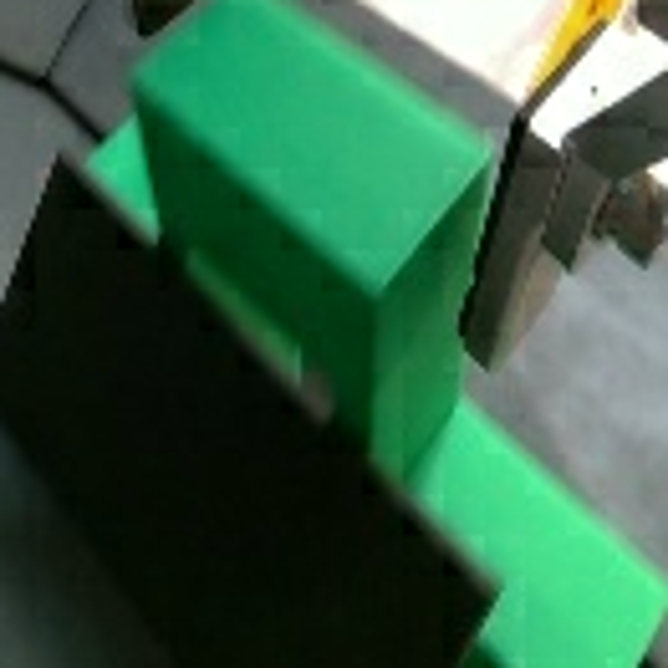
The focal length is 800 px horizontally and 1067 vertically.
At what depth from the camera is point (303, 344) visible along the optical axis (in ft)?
0.465

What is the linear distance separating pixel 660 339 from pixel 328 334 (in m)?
0.328

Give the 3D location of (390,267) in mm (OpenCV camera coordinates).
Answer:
(8, -8, 122)

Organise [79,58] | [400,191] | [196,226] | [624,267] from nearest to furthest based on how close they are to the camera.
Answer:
[400,191] → [196,226] → [624,267] → [79,58]

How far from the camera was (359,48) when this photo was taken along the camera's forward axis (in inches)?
20.83

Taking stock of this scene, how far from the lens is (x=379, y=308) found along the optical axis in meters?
0.122

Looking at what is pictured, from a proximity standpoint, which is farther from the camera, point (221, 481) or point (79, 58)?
point (79, 58)

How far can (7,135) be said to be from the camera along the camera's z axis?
0.378 m

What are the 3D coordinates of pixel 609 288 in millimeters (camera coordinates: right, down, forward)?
(144, -19, 434)

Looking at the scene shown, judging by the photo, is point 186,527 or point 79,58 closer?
point 186,527

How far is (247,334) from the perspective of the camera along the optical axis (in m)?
0.156

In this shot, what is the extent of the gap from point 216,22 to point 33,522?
0.281ft

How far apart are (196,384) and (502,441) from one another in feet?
0.216

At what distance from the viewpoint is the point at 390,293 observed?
0.404ft

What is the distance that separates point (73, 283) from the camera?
17.5cm

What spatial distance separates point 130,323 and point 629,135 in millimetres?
104

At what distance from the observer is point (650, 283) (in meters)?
0.437

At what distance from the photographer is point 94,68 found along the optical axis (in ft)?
1.686

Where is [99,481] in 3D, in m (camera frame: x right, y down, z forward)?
(-0.050, 0.024, 0.169)

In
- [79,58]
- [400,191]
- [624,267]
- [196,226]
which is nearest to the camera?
[400,191]

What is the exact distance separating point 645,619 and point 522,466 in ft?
0.102

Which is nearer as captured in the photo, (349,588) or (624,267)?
(349,588)
